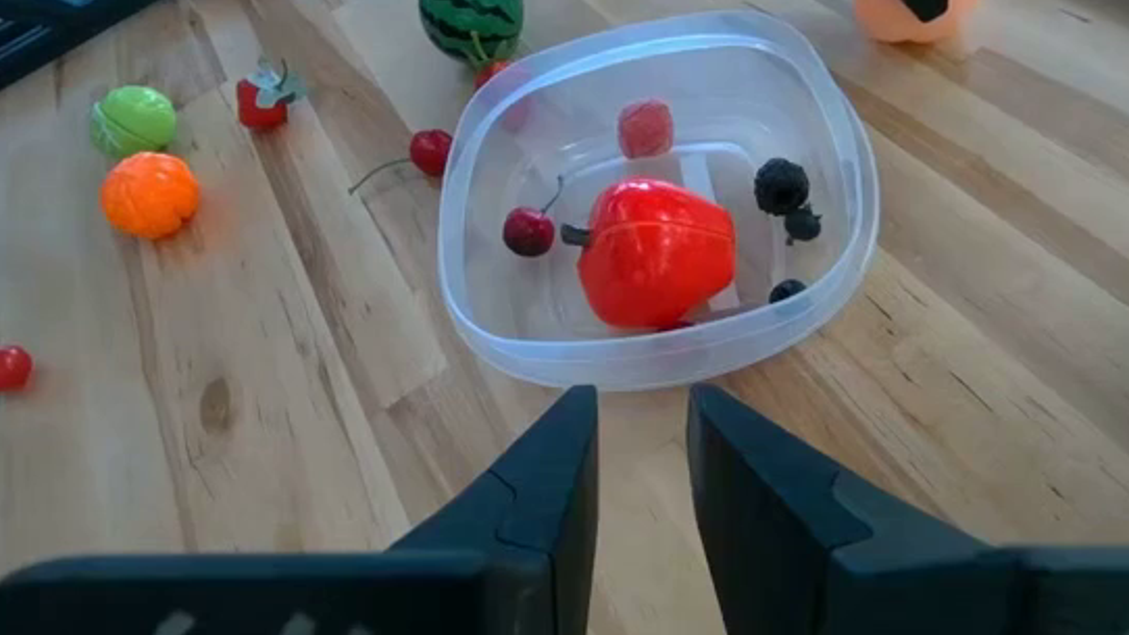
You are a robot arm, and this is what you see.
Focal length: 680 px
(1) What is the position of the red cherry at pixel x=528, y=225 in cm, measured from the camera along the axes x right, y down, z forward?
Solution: (-2.9, -3.4, 31.8)
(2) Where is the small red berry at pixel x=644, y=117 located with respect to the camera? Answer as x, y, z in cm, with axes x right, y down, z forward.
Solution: (2.7, -9.0, 33.9)
